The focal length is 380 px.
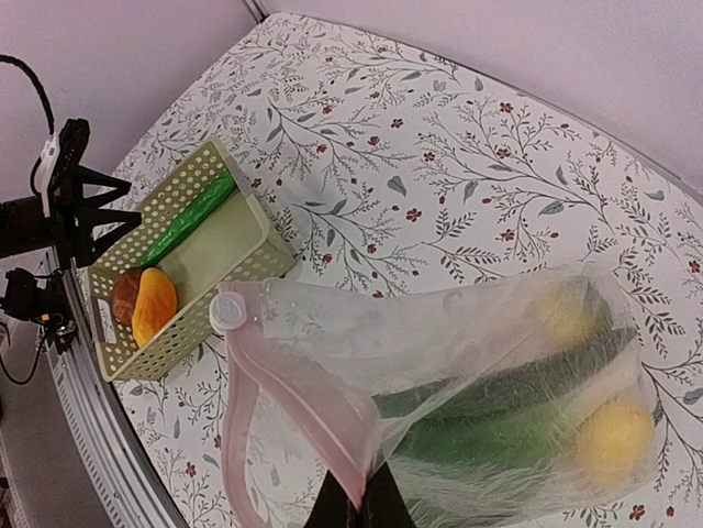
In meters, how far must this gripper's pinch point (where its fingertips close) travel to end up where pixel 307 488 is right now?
0.311

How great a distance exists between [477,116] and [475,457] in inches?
15.31

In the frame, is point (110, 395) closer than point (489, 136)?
No

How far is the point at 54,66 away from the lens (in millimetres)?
504

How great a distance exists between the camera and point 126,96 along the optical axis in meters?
0.662

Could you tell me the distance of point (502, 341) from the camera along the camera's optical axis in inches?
11.64

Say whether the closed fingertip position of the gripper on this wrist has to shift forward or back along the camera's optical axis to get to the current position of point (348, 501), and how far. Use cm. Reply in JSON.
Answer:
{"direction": "back", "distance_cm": 2.9}

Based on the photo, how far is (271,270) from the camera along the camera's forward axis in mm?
417

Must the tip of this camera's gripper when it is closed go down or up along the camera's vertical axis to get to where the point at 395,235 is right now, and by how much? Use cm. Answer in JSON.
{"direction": "up", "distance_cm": 8.1}

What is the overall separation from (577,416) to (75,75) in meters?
0.947

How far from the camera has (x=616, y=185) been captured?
0.344 m

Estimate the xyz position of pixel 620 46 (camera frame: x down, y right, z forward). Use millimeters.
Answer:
(-220, 274, 271)

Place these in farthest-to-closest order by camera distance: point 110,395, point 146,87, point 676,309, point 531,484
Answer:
point 146,87 → point 110,395 → point 676,309 → point 531,484

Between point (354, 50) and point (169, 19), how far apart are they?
43.5 cm

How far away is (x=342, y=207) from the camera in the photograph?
0.451 m

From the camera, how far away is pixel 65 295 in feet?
1.950

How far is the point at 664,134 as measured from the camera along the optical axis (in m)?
0.307

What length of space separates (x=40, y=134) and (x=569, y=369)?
947 mm

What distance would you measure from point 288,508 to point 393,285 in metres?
0.270

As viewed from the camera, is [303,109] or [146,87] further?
[146,87]

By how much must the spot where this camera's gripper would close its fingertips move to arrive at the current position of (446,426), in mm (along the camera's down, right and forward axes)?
(71, 69, 164)

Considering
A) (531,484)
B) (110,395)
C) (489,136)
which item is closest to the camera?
(531,484)

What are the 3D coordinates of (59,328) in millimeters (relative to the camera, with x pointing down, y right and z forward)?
(126, -558, 553)

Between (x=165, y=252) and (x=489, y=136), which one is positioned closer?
(x=489, y=136)

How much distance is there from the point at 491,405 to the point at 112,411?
0.528m

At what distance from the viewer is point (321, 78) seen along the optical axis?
1.830ft

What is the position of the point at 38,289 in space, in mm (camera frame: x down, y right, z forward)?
(53, -598, 537)
